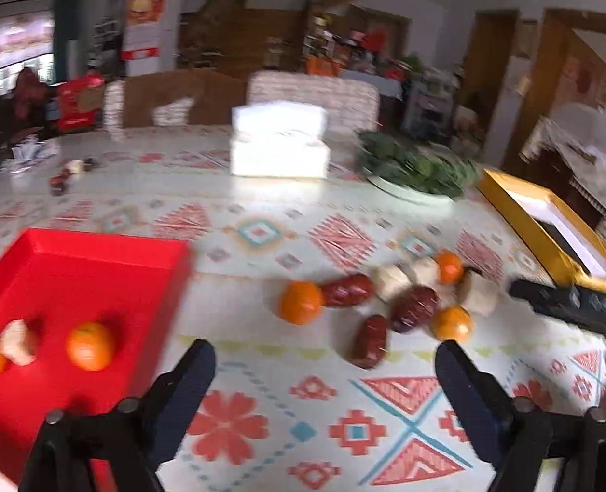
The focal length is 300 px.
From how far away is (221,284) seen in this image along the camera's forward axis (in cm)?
25.4

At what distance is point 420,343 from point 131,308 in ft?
0.793

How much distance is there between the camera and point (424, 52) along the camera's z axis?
3.691 m

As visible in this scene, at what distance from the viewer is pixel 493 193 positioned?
46.5 centimetres

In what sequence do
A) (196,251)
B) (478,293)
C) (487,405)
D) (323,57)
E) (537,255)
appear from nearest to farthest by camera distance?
(487,405) < (478,293) < (196,251) < (537,255) < (323,57)

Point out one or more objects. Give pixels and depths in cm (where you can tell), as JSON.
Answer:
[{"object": "pale chunk", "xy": [19, 342]}, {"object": "red tray", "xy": [86, 253], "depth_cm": 24.7}, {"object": "tissue box", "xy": [279, 152], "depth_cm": 40.7}]

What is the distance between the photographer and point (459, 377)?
0.080m

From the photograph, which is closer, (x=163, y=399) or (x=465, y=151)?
(x=163, y=399)

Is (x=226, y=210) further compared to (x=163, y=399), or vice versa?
(x=226, y=210)

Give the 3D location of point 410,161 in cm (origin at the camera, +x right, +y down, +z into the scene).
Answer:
(16.0, -13.0, 41.6)

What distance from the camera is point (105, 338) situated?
0.164 metres

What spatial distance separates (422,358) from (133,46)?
285.4 cm

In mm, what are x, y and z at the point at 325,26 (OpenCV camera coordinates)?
(170, -2154, 2316)

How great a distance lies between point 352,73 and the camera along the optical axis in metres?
2.461

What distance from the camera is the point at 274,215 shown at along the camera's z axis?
350mm

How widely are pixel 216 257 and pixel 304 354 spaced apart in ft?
0.434

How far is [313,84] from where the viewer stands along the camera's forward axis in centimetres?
82.4

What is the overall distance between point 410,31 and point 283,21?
1.970m
